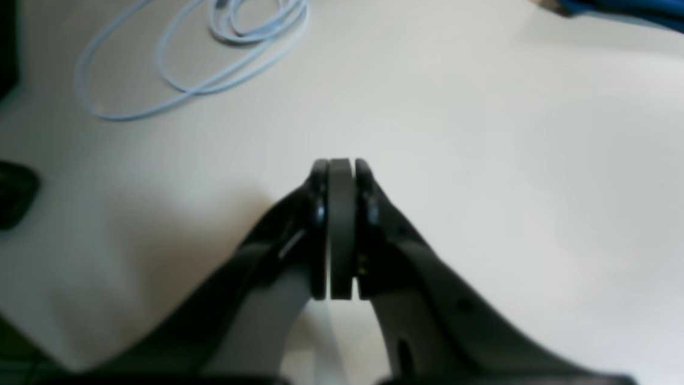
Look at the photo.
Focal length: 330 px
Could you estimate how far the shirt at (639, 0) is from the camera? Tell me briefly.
Looks like 0.209 meters.
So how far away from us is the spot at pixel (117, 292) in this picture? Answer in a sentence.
It's roughly 0.229 meters from the lens.
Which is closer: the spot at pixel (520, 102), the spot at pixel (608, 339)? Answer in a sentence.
The spot at pixel (608, 339) is the nearer one.
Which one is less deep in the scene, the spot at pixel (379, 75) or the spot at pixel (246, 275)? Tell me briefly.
The spot at pixel (246, 275), it seems.
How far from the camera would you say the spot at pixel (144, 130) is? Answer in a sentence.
Its depth is about 0.297 meters.
